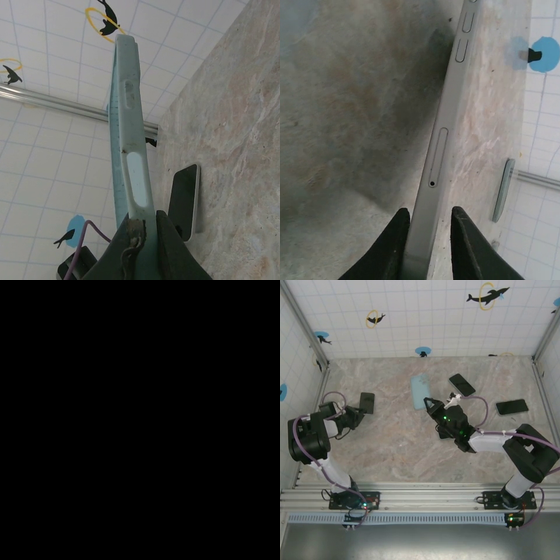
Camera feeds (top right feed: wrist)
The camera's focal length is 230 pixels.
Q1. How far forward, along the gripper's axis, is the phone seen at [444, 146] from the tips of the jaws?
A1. roughly 6 millimetres

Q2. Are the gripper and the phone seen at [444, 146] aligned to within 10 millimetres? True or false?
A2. false

